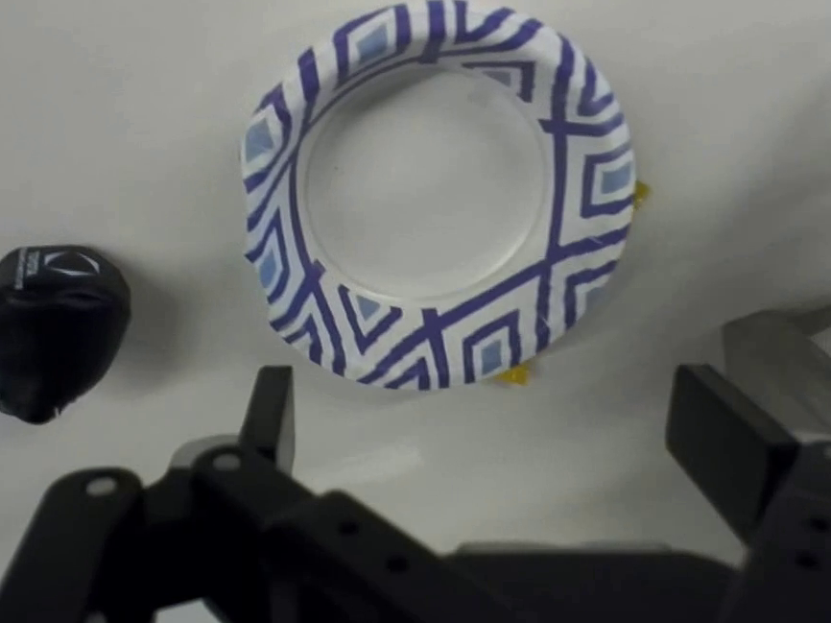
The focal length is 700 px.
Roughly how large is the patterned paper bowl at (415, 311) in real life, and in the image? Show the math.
Physical size: about 14.0 cm
Edge pixels: (248, 203), (634, 184)
Size in pixels = sqrt((634 - 248)^2 + (203 - 184)^2) = 386 px
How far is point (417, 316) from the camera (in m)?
0.307
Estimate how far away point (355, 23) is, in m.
0.225
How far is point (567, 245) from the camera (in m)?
0.283
